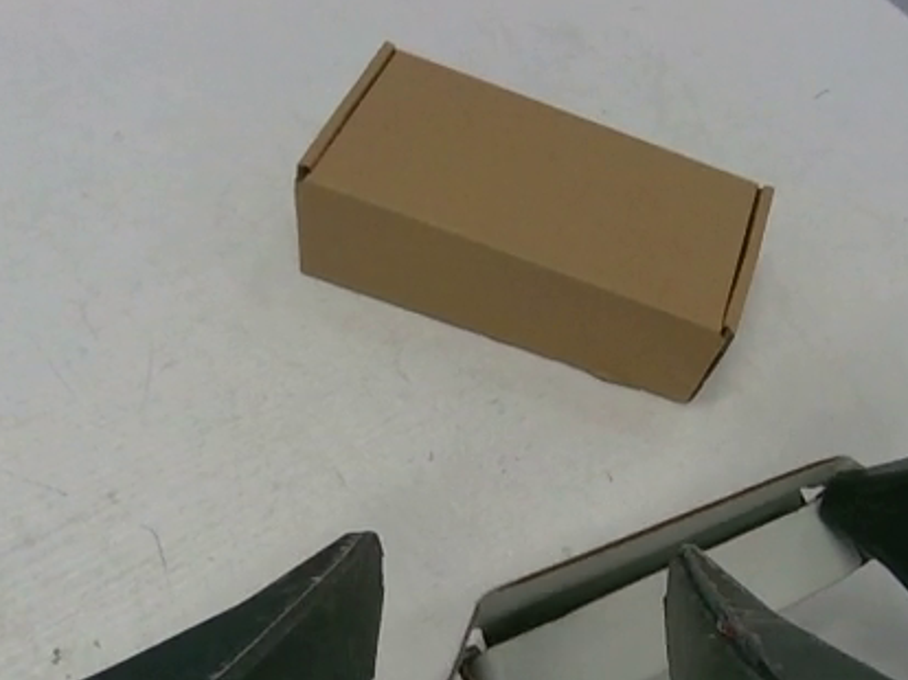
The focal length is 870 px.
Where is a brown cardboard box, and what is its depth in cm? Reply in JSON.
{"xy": [481, 209], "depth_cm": 33.7}
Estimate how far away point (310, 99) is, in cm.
42.1
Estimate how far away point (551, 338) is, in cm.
35.8
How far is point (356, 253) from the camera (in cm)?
35.1
